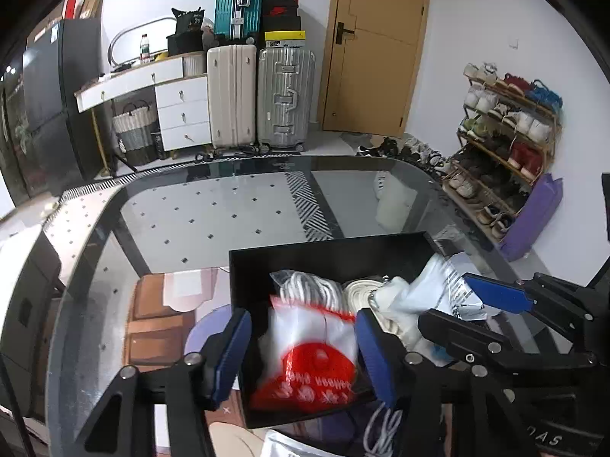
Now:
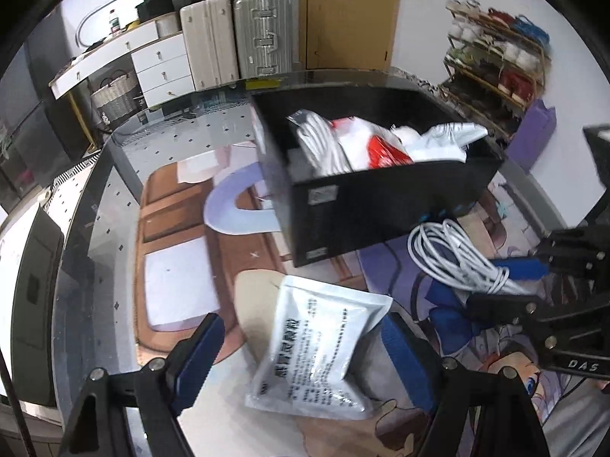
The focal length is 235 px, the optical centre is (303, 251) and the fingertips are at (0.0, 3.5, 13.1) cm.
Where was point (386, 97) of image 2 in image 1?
[381, 247]
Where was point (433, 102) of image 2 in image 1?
[430, 240]
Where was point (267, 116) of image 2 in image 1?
[242, 277]
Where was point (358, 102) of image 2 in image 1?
[350, 258]
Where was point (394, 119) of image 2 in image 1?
[388, 266]
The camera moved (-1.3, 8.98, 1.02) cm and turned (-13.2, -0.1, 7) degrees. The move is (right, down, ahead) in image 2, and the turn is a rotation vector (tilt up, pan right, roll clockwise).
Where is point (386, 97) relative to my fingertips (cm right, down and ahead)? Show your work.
Match in image 1: (381, 247)
Lens distortion: too large to triangulate
Depth ≈ 17.8 cm
Right of the camera ≈ 7.9 cm
Down from the camera ≈ -14.8 cm
Offset = (right, down, depth) − fingertips = (7.9, -14.8, 17.8) − (0.0, 3.5, 13.1) = (7.9, -18.3, 4.7) cm
Would the fingertips close on that exact spot? no
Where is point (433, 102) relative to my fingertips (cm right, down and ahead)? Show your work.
Match in image 1: (430, 240)
Lens distortion: too large to triangulate
Depth ≈ 16.5 cm
Right of the camera ≈ 12.4 cm
Down from the camera ≈ -14.4 cm
Offset = (right, down, depth) − fingertips = (12.4, -14.4, 16.5) − (0.0, 3.5, 13.1) = (12.4, -17.9, 3.4) cm
Would the fingertips close on that exact spot? no
